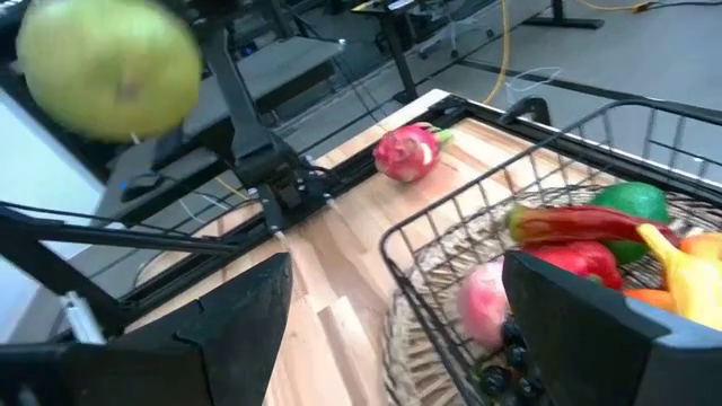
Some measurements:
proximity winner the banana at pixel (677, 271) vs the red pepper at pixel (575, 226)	the banana
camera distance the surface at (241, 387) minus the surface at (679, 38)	-82 in
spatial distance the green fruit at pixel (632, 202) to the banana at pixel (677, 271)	4 in
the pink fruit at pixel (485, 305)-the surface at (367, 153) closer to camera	the pink fruit at pixel (485, 305)
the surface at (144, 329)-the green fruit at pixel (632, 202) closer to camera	the surface at (144, 329)
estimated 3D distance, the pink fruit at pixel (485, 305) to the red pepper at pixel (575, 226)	4 in
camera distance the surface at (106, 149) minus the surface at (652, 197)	114 in
